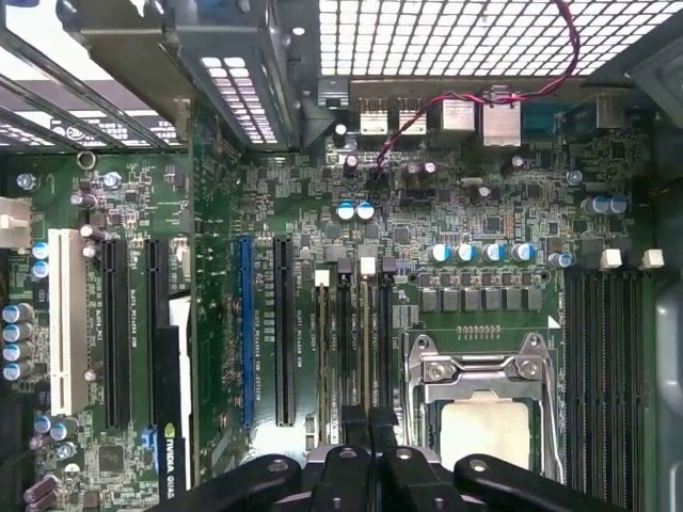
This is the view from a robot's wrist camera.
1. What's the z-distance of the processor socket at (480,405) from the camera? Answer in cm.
Around 20.3 cm.
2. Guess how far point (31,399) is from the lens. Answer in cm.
I'd estimate 20.0 cm.
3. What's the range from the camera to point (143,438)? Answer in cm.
Somewhere near 19.2 cm.
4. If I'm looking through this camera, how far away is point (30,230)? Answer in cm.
20.3 cm or so.
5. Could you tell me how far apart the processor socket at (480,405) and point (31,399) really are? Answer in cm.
I get 21.6 cm.
